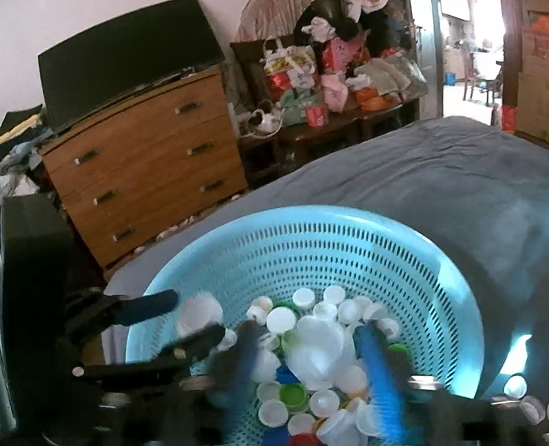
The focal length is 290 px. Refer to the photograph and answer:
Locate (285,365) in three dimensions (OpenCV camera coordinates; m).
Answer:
(0.009, 0.149, 0.274)

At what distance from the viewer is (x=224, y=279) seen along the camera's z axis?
1.223ft

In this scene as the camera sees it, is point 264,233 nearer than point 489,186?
Yes

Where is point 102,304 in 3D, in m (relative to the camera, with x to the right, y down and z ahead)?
(-0.121, 0.052, 0.167)

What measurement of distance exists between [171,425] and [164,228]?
1.215 meters

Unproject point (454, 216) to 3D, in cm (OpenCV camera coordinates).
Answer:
(34.7, -2.1, 48.0)

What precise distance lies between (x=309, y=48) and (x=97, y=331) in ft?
5.343

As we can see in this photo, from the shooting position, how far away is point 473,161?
2.121 ft

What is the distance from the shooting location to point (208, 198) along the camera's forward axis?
1255mm

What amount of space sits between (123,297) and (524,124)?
5.556 feet

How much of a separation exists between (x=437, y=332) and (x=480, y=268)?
20.5 centimetres

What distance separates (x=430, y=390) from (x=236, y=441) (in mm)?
247

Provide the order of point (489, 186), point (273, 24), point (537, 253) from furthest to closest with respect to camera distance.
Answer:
point (273, 24) > point (489, 186) > point (537, 253)

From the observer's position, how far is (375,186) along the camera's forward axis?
23.82 inches

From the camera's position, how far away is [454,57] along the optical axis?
3.338 m

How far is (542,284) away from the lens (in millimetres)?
304

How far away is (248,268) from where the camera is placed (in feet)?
1.278

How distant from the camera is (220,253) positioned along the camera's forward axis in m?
0.368

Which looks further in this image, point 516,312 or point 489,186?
point 489,186

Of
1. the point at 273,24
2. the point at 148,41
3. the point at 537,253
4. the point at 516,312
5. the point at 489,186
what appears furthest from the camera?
the point at 273,24

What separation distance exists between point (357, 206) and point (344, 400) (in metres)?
0.388

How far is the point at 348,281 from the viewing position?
0.381 metres

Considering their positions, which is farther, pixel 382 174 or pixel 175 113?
pixel 175 113
